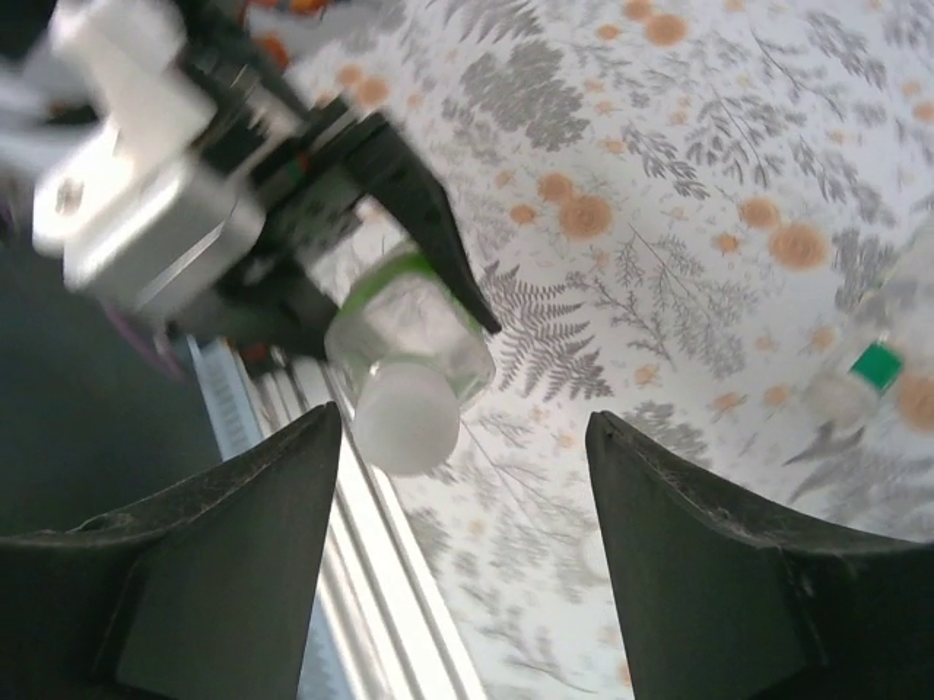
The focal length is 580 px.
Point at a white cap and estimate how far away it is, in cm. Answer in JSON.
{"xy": [406, 416], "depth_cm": 17.2}
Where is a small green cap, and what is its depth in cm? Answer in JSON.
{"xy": [880, 365], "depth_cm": 37.6}
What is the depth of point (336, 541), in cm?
46.1
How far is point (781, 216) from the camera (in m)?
0.471
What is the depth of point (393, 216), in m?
0.206
